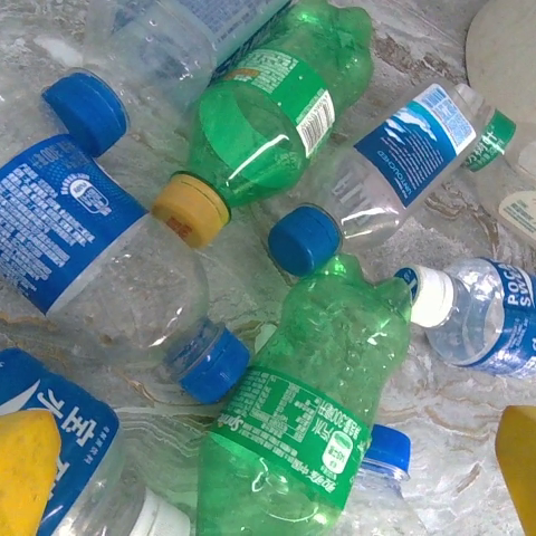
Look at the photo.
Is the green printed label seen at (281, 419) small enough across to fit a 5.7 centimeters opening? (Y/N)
Y.
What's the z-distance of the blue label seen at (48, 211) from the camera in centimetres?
Approximately 14.3 centimeters.
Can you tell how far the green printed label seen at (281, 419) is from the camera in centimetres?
Approximately 16.0 centimeters.
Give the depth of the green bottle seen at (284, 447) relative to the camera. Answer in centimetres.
Approximately 15.6 centimeters.
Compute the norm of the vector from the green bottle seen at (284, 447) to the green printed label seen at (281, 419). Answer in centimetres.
Approximately 1.0 centimeters.
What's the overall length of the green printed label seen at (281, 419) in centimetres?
Approximately 5.6 centimeters.
